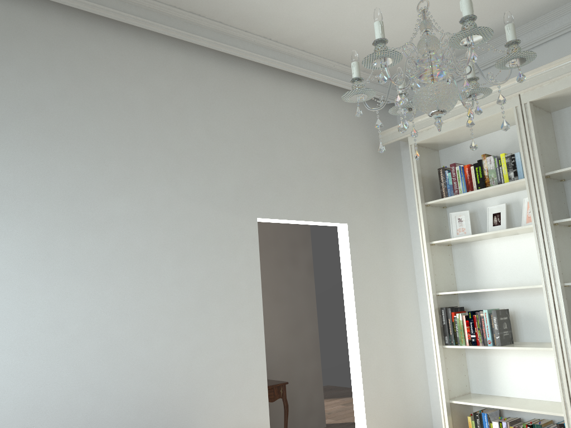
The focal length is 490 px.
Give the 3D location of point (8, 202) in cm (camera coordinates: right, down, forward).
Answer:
(-143, -6, 255)

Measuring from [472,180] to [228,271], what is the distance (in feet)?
6.71

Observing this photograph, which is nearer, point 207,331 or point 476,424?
point 207,331

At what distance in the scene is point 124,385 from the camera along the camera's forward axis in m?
2.74

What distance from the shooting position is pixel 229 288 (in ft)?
10.7

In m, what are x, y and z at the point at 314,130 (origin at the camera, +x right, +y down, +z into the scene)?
(0.24, -0.69, 4.04)

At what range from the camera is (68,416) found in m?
2.54

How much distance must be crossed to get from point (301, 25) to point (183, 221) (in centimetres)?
164

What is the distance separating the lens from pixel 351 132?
170 inches

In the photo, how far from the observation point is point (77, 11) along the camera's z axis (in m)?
2.98

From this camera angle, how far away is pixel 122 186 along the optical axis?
2.94 metres

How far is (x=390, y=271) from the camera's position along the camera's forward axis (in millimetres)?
4283

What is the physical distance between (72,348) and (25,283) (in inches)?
16.5

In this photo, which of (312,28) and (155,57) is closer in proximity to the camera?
(155,57)

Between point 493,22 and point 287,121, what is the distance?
1701mm

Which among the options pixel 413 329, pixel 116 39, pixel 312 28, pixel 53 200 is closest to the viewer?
pixel 53 200

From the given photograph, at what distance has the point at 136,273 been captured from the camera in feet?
9.52

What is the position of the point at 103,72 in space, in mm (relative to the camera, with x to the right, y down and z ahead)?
(-1105, -860, 3010)

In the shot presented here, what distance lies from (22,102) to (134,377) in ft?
5.37

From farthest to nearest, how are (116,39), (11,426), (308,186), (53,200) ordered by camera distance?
(308,186)
(116,39)
(53,200)
(11,426)

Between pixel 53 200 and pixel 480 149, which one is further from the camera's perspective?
pixel 480 149

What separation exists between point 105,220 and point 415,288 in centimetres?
280

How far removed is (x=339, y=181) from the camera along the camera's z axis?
4.11 metres
